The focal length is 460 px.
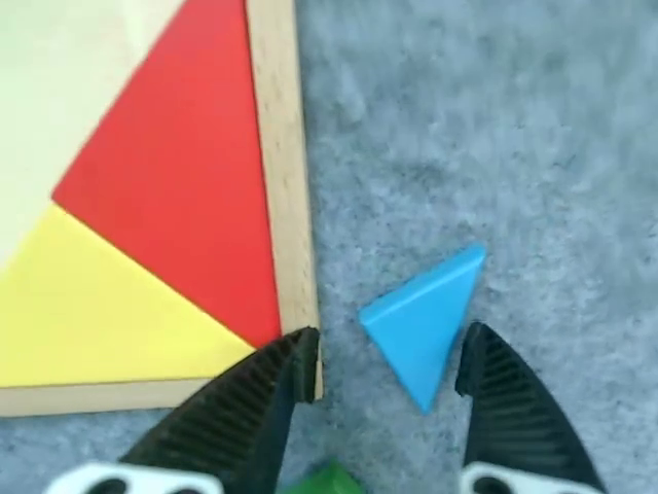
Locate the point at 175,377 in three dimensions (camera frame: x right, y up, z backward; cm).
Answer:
(-4.4, -3.4, -12.3)

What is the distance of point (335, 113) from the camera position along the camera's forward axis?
0.348 ft

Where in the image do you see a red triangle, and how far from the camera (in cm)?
(176, 175), 10.5 cm

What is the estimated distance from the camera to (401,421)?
0.13m

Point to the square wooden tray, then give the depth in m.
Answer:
(276,154), 0.102 m

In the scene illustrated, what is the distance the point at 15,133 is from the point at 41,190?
0.047 ft

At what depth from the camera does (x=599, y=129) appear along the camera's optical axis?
0.10 meters

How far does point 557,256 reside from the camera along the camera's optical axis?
0.12 m

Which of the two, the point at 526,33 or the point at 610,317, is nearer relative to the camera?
the point at 526,33

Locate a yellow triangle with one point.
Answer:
[94, 310]

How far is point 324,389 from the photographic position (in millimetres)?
131

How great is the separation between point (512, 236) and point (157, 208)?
85 millimetres

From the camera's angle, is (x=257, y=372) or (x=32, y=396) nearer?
(x=257, y=372)

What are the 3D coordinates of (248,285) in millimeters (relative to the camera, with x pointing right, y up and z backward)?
(-23, -9, -114)

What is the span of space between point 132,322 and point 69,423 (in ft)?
0.16

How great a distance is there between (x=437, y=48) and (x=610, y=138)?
0.145ft

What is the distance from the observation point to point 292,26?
0.10 metres

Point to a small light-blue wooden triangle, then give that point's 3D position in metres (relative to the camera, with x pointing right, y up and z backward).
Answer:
(422, 314), at (0.020, -0.017, -0.116)

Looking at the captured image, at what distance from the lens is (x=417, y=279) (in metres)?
0.12

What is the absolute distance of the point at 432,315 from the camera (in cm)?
11.6

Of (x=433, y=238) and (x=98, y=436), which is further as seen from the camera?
(x=98, y=436)
